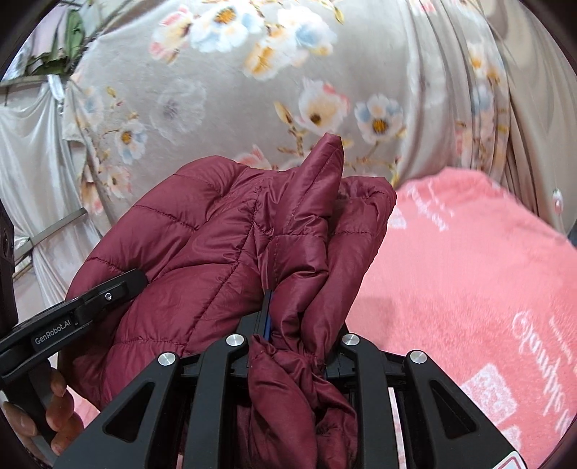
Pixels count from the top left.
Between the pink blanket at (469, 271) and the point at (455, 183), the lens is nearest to the pink blanket at (469, 271).
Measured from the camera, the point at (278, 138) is 24.4 in away.
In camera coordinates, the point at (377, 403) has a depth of 1.8 in.
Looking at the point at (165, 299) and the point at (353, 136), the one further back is the point at (353, 136).
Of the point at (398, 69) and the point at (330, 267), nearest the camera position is the point at (330, 267).
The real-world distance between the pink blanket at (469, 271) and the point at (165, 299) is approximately 18.0 in.
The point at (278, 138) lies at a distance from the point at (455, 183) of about 23.1 in.
